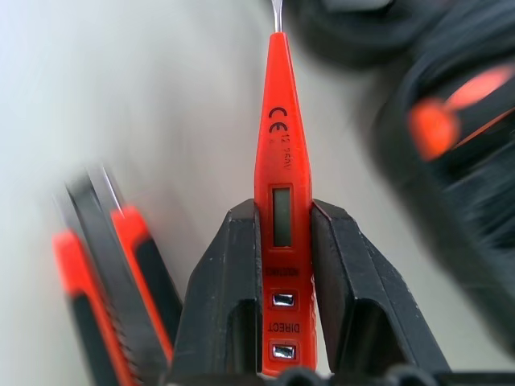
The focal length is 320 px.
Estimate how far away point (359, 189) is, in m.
0.140
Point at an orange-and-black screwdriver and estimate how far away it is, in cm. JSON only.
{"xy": [283, 174], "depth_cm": 8.8}
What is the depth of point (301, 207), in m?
0.087
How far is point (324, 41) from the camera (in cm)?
14.0
